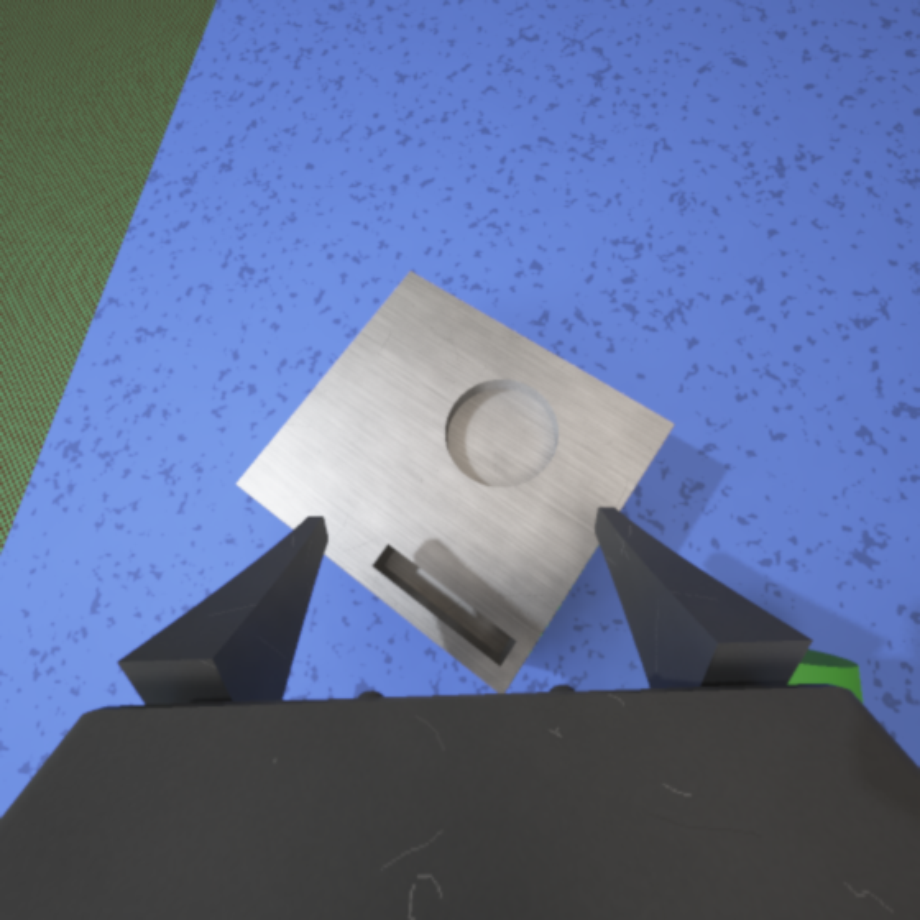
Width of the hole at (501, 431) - 0.051 m
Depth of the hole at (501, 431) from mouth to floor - 0.011 m
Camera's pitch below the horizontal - 76°
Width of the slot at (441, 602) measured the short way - 0.012 m
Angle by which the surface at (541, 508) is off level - 0°
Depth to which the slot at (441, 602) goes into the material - 0.020 m
